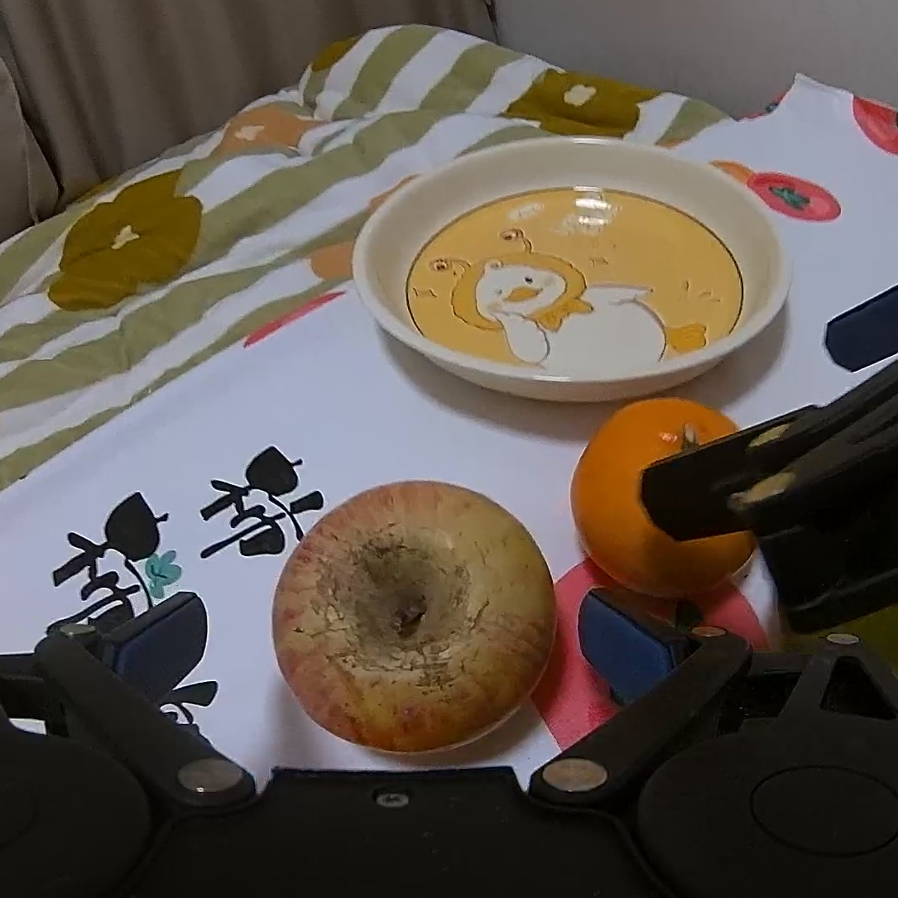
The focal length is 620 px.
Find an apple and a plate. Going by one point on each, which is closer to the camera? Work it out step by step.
Apple: at (412, 606), depth ≈ 13.7 cm
Plate: at (569, 270), depth ≈ 27.8 cm
Depths: 13.7 < 27.8
Closer to the camera: apple
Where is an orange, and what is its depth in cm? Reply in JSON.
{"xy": [615, 527], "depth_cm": 16.1}
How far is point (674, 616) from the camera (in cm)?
17.3
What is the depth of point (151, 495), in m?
0.26
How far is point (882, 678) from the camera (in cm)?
6.9
